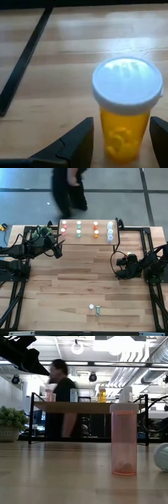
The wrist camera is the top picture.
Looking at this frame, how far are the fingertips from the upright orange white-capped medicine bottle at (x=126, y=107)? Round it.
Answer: 5 centimetres.
